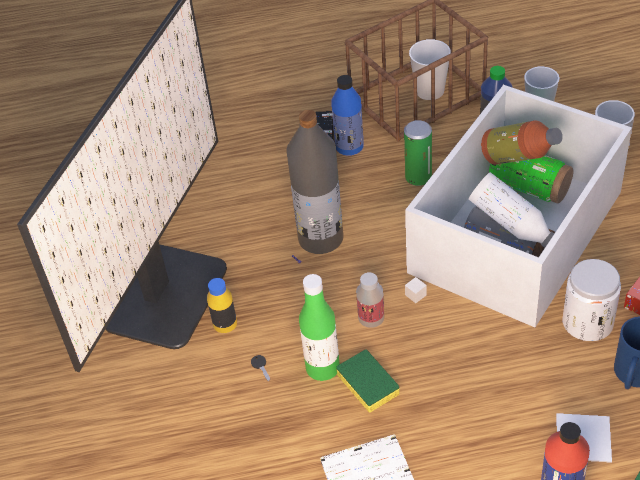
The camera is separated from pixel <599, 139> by 7.0 feet.
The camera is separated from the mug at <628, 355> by 6.1 feet.
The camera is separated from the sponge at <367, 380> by 6.3 feet.
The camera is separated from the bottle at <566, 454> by 5.5 feet.
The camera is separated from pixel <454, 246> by 6.5 feet.
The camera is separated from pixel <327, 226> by 6.9 feet.
